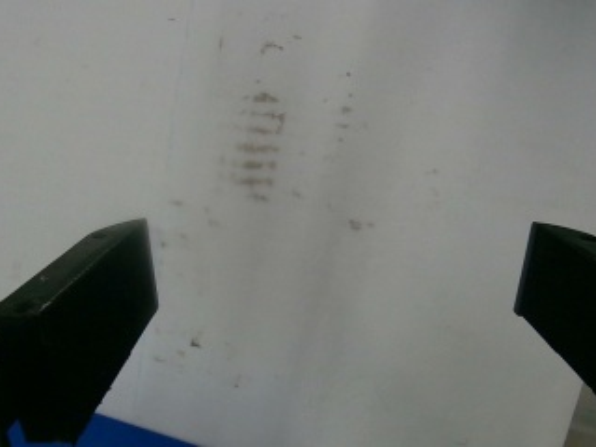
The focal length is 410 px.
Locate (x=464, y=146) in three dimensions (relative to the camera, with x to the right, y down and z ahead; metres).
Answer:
(0.105, -0.049, 0.255)

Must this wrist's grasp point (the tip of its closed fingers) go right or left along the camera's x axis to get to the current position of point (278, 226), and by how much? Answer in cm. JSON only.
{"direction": "left", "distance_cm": 2.2}

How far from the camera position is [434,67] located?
25.4 cm

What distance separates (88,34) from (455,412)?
367 millimetres

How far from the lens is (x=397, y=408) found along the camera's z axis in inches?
10.89

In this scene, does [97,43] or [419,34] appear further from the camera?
[97,43]

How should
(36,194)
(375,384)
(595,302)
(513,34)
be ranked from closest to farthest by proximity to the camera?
1. (595,302)
2. (513,34)
3. (375,384)
4. (36,194)

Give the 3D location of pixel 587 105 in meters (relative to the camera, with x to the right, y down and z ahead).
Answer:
(0.175, -0.071, 0.244)

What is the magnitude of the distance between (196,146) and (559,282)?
0.245 metres

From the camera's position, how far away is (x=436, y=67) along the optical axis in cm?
25.4

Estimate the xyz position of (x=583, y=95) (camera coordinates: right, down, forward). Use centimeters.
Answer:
(17.3, -7.7, 24.4)

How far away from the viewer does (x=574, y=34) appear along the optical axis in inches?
9.50

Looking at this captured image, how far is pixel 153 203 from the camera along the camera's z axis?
0.949ft

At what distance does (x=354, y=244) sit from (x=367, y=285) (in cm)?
2.9

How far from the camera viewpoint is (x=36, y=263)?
30.9 centimetres

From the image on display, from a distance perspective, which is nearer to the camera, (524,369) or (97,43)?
(524,369)

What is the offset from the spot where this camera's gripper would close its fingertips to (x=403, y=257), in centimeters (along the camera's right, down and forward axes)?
(6.1, 1.5, 15.3)

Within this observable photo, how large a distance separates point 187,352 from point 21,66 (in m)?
0.246

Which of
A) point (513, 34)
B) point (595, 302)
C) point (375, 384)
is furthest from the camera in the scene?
point (375, 384)

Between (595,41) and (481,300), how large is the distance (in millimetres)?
170

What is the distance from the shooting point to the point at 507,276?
10.19 inches

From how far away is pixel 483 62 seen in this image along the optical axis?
0.820ft

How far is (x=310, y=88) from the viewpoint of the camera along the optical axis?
0.266 meters

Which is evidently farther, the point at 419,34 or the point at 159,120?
the point at 159,120

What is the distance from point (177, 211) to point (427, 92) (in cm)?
18.6

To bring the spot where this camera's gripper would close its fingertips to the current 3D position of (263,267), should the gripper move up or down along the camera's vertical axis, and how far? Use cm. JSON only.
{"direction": "down", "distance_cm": 2.3}

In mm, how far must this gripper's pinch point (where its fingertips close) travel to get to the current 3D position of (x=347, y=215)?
159
